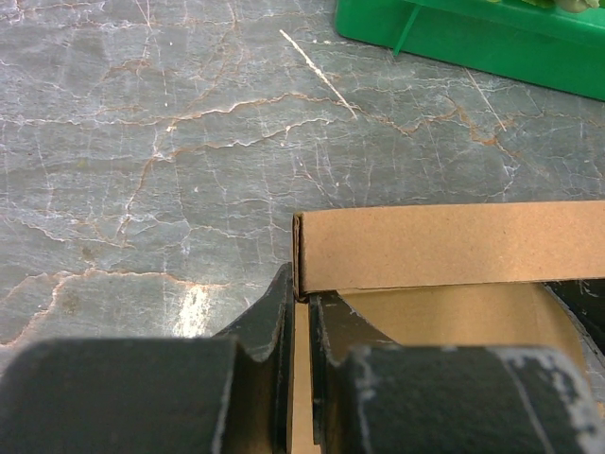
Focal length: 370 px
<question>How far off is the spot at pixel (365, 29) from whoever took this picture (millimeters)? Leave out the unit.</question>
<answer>204</answer>
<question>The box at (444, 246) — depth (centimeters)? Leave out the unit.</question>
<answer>11</answer>
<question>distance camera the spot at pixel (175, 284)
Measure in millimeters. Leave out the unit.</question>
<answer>182</answer>
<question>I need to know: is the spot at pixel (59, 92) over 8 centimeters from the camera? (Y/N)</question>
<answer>Y.</answer>
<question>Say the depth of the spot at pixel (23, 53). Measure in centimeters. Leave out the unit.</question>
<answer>20</answer>
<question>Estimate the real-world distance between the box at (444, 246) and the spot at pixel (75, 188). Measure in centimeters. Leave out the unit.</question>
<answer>18</answer>
